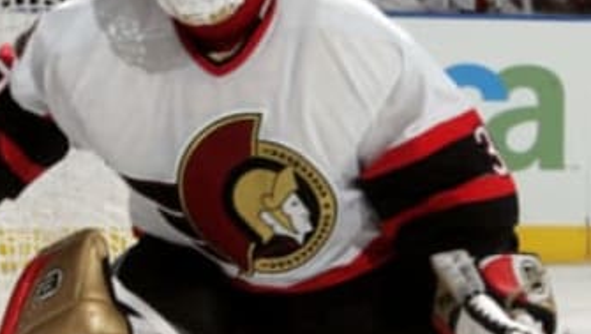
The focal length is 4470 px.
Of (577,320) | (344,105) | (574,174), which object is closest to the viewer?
(344,105)

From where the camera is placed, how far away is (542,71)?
12.8 meters

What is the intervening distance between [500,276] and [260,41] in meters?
0.36

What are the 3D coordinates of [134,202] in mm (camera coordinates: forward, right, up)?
(4950, -178, -39)

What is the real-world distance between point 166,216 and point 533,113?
26.4 ft

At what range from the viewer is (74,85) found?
465 cm

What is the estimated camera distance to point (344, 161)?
4585 millimetres

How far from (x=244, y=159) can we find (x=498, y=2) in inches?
336

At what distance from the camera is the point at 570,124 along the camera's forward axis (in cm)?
1284

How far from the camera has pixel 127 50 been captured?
15.2ft

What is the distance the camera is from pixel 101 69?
15.1ft

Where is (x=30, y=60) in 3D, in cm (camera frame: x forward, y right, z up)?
(472, -28, 11)

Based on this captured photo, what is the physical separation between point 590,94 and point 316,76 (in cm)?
838

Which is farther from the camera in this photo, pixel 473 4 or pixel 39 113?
pixel 473 4

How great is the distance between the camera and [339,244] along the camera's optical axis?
4.71 meters

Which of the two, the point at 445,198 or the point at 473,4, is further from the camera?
the point at 473,4

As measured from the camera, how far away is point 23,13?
6.66m

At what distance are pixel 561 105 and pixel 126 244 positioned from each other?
6.15 meters

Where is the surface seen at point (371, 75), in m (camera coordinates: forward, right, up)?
(4.55, 0.08, 0.09)

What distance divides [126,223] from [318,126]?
2.20 metres

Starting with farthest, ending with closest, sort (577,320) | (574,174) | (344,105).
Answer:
(574,174) > (577,320) > (344,105)

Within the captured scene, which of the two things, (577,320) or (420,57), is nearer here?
(420,57)

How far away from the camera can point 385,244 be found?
187 inches
